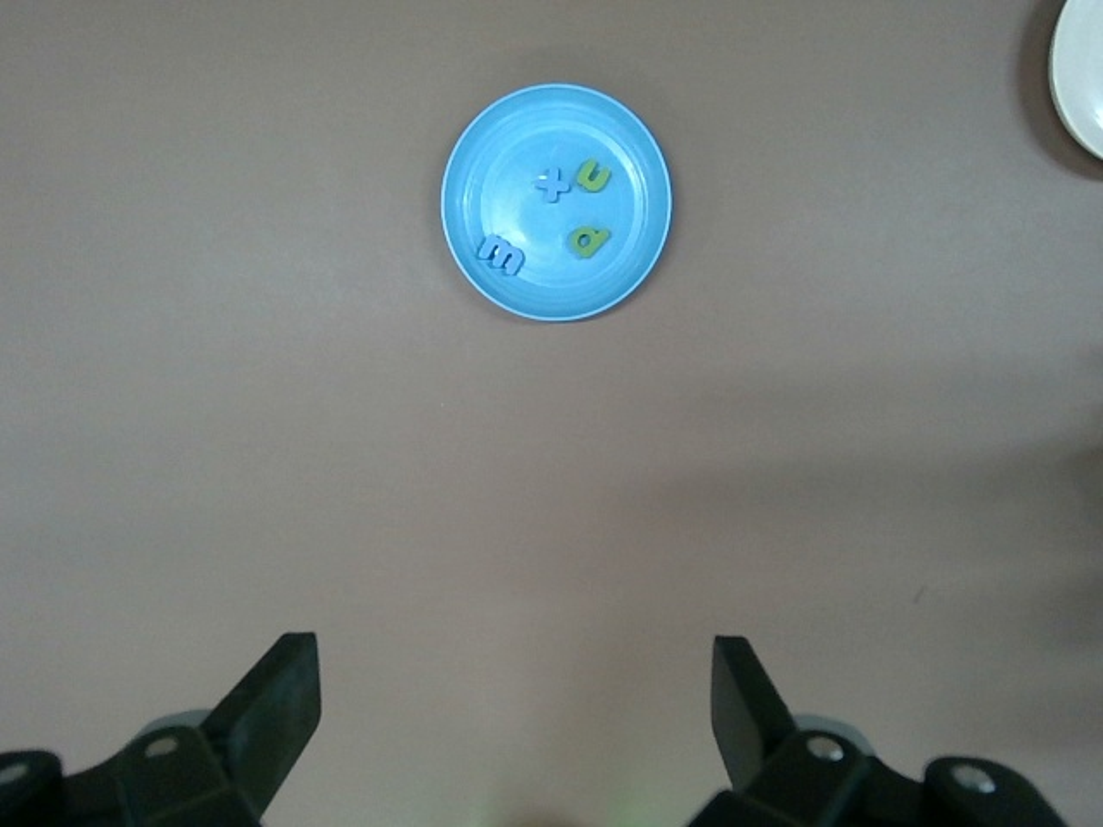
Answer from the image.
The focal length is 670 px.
how wide would u say the blue plate at (557, 180) is
Use centimetres. Digits only.
19.9
